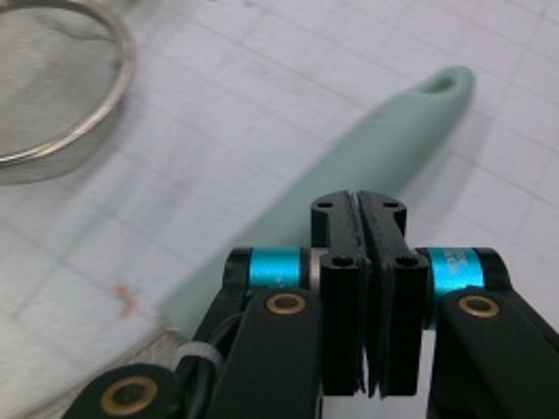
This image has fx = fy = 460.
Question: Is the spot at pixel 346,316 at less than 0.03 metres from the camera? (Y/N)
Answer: N

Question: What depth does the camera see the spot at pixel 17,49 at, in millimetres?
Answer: Approx. 175 millimetres

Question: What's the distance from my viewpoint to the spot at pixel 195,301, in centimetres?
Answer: Approx. 13.4 centimetres

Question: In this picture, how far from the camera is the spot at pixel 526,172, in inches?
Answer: Approx. 6.0 inches

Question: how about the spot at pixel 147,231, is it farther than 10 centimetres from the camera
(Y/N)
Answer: Y

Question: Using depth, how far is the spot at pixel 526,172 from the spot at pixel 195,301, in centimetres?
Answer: Approx. 11.8 centimetres

